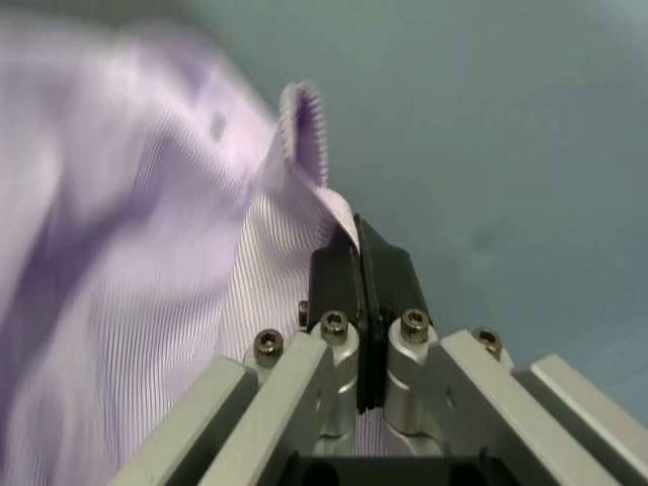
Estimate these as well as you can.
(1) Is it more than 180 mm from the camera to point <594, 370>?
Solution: yes
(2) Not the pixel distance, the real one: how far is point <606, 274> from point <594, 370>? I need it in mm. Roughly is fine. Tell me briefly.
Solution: About 91 mm, straight-line.
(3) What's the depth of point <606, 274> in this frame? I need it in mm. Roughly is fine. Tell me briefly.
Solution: Close to 315 mm.
